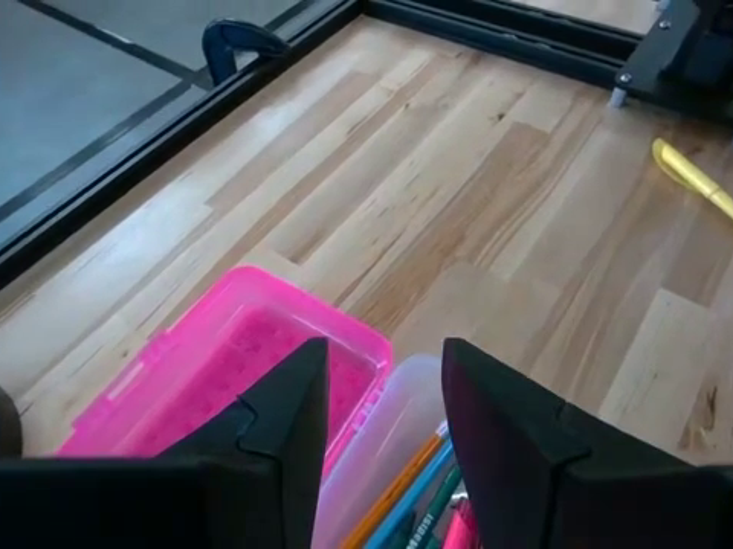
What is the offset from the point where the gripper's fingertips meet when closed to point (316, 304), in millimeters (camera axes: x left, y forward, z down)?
(41, 238, 1)

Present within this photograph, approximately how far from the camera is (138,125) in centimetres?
189.7

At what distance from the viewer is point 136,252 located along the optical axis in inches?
15.71

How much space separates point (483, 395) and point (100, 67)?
2581 mm

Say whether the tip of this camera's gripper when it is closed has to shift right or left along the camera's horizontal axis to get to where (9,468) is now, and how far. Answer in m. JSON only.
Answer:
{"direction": "left", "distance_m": 0.030}

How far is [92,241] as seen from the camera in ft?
1.34

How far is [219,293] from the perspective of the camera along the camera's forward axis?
1.179 feet

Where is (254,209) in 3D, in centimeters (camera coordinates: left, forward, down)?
(9.7, 42.1, -5.6)

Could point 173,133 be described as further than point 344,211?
Yes

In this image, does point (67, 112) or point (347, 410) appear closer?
point (347, 410)

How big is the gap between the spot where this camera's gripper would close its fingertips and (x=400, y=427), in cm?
21.1

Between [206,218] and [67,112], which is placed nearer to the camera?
[206,218]

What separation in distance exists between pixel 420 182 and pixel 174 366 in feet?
0.82

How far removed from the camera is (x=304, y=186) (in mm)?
435

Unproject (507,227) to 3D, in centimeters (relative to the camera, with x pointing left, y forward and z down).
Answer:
(-11.2, 39.8, -3.7)

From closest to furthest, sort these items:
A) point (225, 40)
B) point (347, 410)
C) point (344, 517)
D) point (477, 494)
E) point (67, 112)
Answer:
point (477, 494), point (344, 517), point (347, 410), point (225, 40), point (67, 112)

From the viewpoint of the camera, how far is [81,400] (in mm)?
323

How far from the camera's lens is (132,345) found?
1.146ft

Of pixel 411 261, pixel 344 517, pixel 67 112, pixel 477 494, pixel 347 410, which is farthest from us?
pixel 67 112

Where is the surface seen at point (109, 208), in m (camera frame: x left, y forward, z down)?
(0.229, 0.430, -0.059)

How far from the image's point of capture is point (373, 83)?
0.52 metres

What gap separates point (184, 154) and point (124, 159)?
0.05 meters

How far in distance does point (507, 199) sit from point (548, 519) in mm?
376

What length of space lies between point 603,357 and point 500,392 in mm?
286

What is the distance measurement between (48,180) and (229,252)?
67.58 inches

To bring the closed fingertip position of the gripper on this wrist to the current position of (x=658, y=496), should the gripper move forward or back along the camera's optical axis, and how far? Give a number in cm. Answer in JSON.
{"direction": "back", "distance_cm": 6.4}

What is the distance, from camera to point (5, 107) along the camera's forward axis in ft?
6.58
